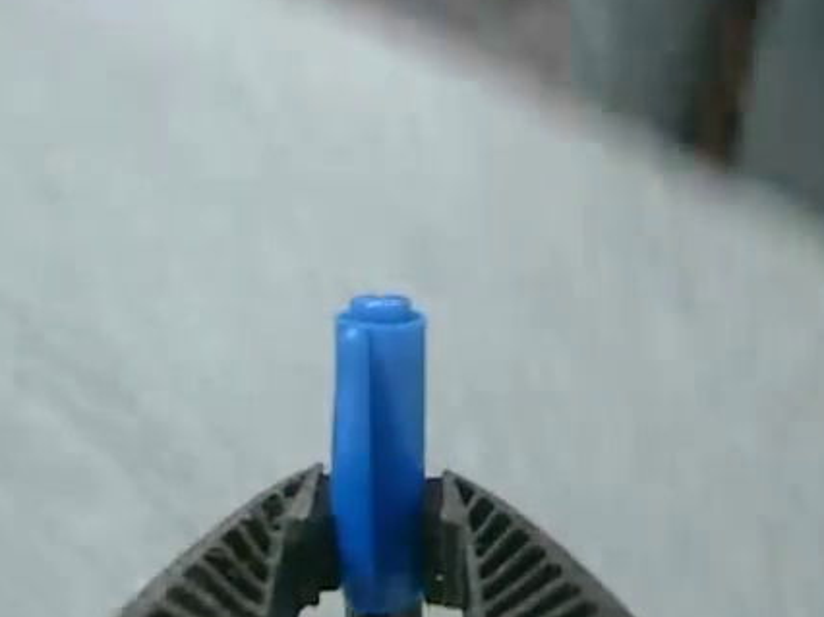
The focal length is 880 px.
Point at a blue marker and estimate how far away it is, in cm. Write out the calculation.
Position in the image: (380, 331)
Endpoints: (343, 574), (421, 575)
Span in the image = √((421 - 343)² + (575 - 574)²) = 78 px
Physical span ≈ 1.2 cm
Distance from the camera = focal length · physical span / span in the image = 880 · 1.2 / 78 = 13.5 cm
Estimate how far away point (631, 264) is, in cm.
45.5
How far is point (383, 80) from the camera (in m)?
0.55
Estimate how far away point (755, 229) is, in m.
0.46
